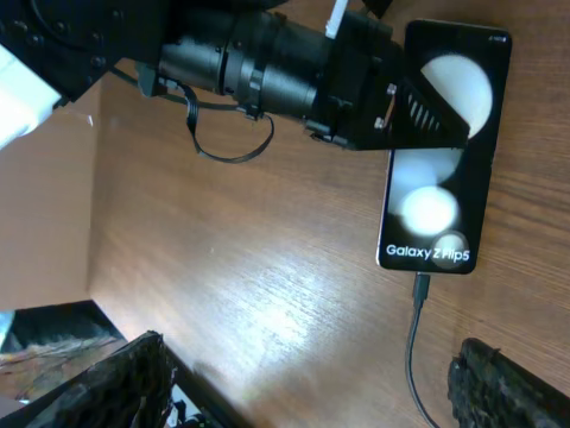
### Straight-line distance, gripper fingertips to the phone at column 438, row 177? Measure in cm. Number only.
20.1

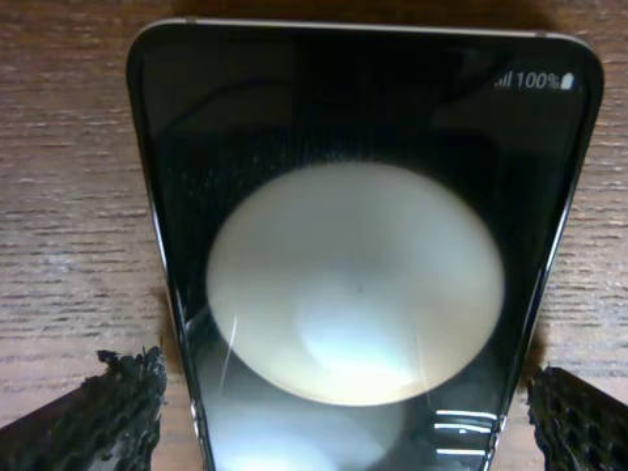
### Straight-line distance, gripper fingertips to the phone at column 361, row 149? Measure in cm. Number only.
5.5

